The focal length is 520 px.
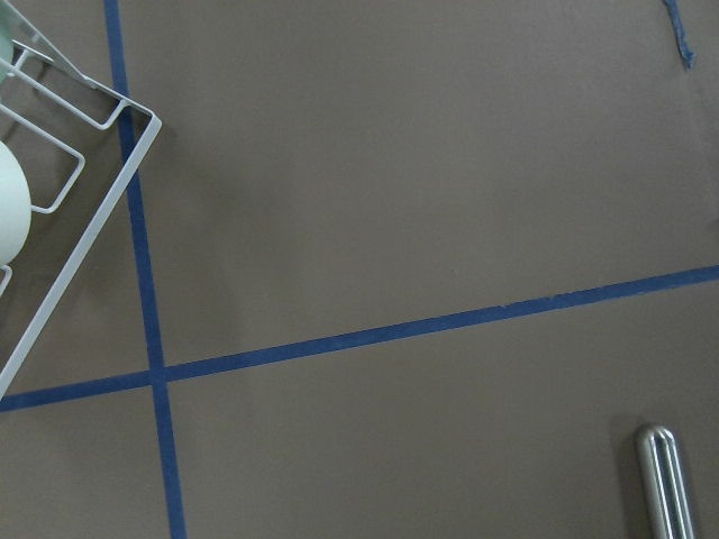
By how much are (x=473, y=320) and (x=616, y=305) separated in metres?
0.10

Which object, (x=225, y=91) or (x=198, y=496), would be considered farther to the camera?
(x=225, y=91)

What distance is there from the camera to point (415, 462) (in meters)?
0.34

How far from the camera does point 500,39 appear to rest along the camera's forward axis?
37.5 centimetres

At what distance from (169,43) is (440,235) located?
236mm

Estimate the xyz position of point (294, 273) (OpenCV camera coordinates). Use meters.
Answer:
(-0.044, 0.001, 0.353)

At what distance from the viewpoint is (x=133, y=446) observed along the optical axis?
338mm

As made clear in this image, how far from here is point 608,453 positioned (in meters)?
0.34

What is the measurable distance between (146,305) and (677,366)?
0.36m

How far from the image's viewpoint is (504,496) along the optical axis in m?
0.34

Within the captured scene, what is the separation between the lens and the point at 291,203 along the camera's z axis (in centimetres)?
35.9

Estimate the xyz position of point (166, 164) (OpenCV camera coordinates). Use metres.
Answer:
(-0.133, -0.074, 0.360)

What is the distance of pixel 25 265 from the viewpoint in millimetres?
349

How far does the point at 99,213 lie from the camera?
13.60 inches

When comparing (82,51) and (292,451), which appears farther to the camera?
(82,51)

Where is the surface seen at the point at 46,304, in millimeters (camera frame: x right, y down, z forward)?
(-205, 21, 342)

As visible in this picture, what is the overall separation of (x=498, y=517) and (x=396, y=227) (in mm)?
201

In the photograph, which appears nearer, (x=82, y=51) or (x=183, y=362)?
(x=183, y=362)

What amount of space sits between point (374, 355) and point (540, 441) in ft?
0.40

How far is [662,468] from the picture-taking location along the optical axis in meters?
0.34

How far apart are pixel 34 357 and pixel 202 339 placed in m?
0.11
